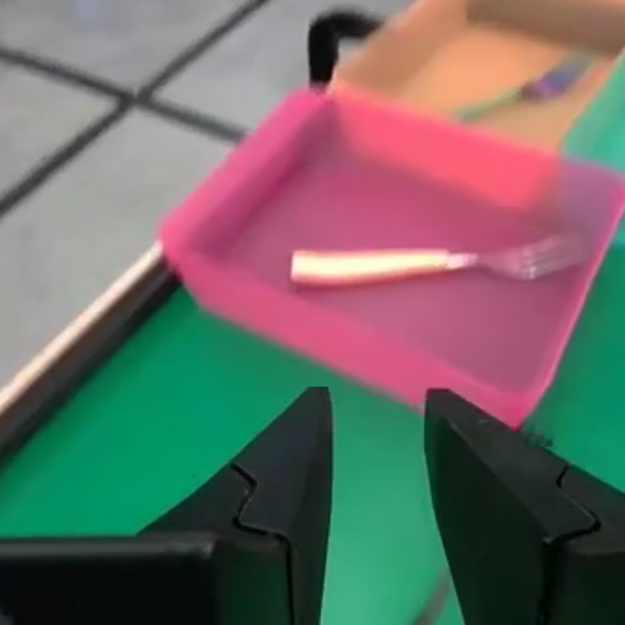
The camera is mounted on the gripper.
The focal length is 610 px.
Projected onto the approach axis, the distance from the fingertips to the pink bin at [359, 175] comes to 40.9 centimetres.
